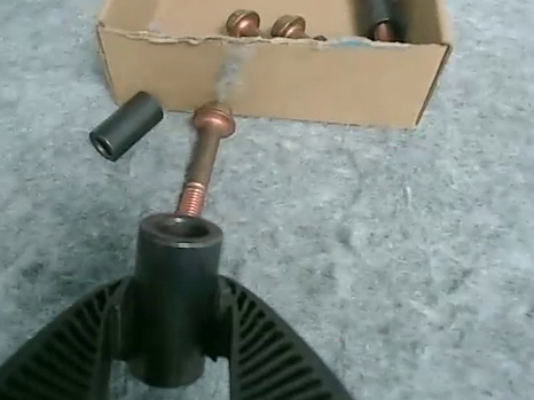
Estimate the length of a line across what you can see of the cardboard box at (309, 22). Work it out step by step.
Real size ~ 14.9 cm
Endpoints: (99, 22), (447, 22)
Size in pixels = 447 - 99 = 348 px
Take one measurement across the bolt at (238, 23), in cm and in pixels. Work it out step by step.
Real size ~ 1.8 cm
Endpoints: (226, 23), (259, 23)
Size in pixels = 259 - 226 = 33 px
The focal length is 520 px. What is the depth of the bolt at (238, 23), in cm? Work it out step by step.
Distance from the camera = focal length * real size / size in pixels = 520 * 1.8 / 33 = 28.4 cm
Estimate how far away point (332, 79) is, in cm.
23.1
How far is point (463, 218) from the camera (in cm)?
21.9
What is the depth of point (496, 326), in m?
0.19
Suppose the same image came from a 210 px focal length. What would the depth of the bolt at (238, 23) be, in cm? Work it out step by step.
Distance from the camera = focal length * real size / size in pixels = 210 * 1.8 / 33 = 11.5 cm
